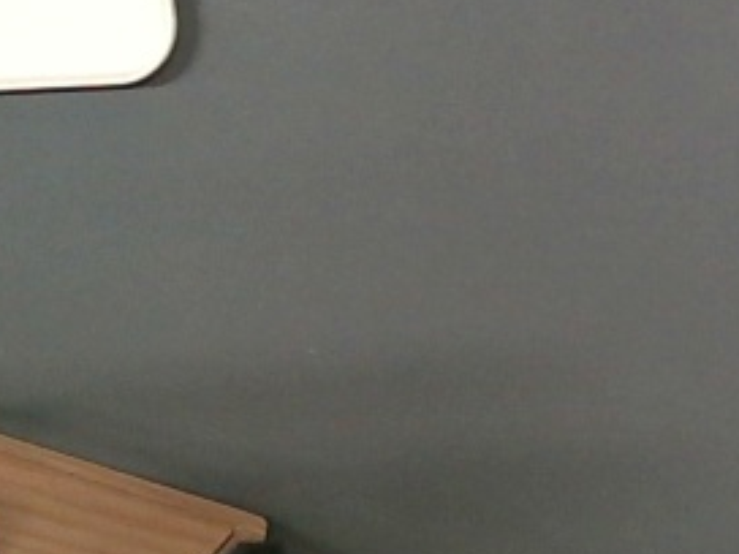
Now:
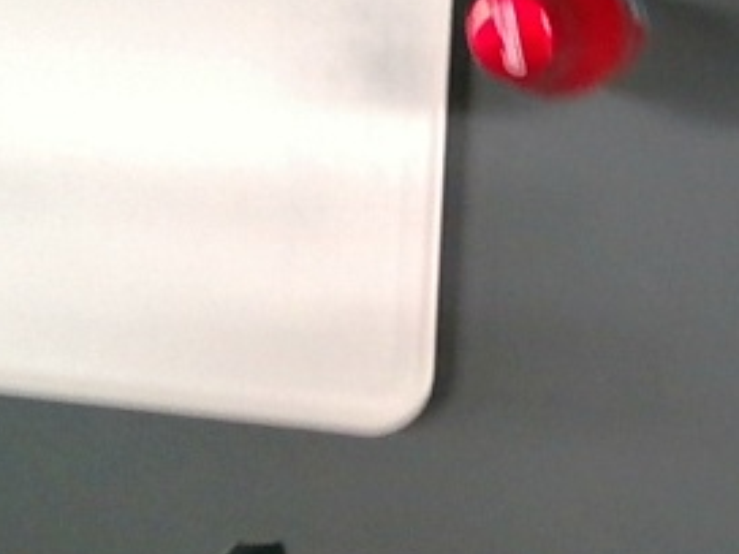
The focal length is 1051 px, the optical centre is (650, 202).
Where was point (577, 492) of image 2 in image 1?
[323, 118]
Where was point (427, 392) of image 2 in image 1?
[174, 43]
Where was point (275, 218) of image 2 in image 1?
out of view
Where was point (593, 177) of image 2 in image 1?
out of view
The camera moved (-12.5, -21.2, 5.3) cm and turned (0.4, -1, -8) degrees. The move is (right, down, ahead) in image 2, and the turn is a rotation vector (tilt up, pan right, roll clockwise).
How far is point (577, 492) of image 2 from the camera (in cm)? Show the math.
Match in image 1: (323, 118)
Lens distortion: small
Corrected for the turn = (323, 118) rotated by (-0.4, 1, 8) degrees = (357, 83)
Parallax in y = 83 - 492 = -409 px
Pixels from centre = 83 - 202 = -119 px
Depth = (focal length * move down - pixels from centre * move ahead) / parallax = (1051 * (-21.2) - (-119) * 5.3) / (-409) = (-22281.2 - (-630.7)) / (-409) = -21650.5 / (-409) = 52.9 cm
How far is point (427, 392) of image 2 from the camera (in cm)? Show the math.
Match in image 1: (174, 43)
Lens distortion: small
Corrected for the turn = (174, 43) rotated by (-0.4, 1, 8) degrees = (222, -11)
Parallax in y = -11 - 392 = -403 px
Pixels from centre = -11 - 202 = -213 px
Depth = (focal length * move down - pixels from centre * move ahead) / parallax = (1051 * (-21.2) - (-213) * 5.3) / (-403) = (-22281.2 - (-1128.9)) / (-403) = -21152.3 / (-403) = 52.5 cm
